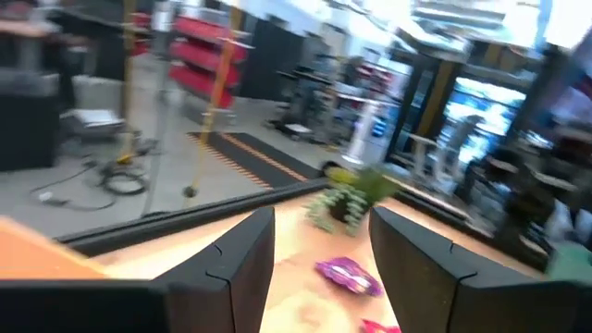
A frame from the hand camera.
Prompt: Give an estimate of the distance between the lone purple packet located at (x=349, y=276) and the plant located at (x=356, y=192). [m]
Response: around 0.17 m

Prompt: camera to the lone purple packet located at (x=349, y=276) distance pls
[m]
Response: around 0.37 m

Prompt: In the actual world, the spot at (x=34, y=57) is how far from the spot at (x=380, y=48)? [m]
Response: around 3.69 m

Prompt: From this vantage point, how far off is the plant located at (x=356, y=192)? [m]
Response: around 0.51 m

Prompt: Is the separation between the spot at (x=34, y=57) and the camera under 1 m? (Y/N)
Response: N

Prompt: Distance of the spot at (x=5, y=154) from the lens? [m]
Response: around 1.74 m

